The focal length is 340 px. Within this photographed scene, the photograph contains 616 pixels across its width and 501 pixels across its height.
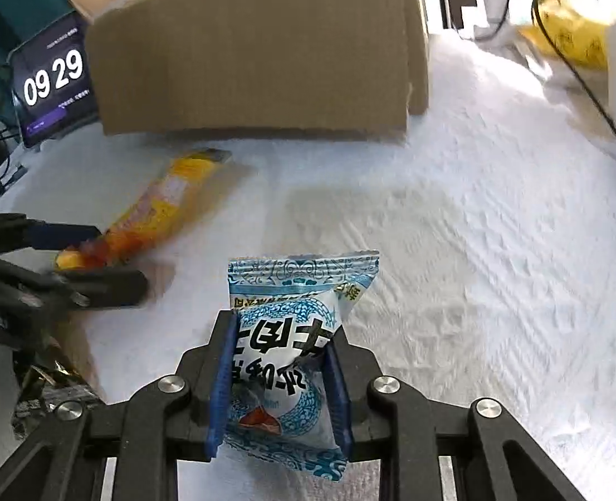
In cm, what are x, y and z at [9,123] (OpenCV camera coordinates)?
(-57.8, -24.2, 44.6)

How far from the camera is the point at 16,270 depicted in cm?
9.9

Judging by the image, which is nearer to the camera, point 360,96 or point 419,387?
point 419,387

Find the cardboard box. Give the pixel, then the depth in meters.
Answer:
(258, 60), 0.187 meters

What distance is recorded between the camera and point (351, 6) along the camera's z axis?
0.15 meters

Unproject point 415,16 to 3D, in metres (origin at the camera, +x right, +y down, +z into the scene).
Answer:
(0.065, -0.131, 0.156)

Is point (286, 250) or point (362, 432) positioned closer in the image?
point (362, 432)

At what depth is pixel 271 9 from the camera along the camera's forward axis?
163 millimetres

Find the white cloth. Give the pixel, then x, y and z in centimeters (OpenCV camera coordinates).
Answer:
(475, 288), at (7.2, 1.7, 13.4)

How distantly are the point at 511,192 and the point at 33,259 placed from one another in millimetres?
356

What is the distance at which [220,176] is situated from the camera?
22.7cm

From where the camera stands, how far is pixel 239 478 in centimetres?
10.9

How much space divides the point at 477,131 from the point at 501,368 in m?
0.15

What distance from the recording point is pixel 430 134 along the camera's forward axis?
0.20 m

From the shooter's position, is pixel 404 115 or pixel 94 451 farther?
pixel 404 115

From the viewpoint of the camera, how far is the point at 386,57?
6.42 inches

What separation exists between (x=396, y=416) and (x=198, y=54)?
23.0 cm

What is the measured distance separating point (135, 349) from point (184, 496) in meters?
0.08

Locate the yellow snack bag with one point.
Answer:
(165,199)

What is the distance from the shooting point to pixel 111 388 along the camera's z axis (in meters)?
0.14
